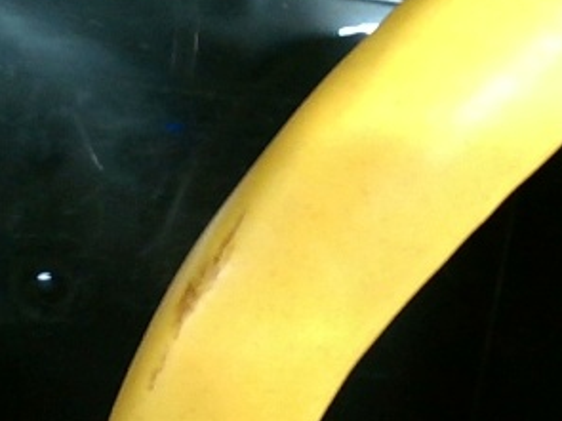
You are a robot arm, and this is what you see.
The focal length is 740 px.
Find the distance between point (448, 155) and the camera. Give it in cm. It's about 11.7 cm away.
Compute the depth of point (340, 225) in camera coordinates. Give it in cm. Its depth is about 11.8 cm.
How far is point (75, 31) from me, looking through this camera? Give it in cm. I'd estimate 22.6 cm.
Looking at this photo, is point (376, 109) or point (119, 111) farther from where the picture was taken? point (119, 111)
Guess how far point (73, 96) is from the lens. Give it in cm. Estimated at 22.8 cm.
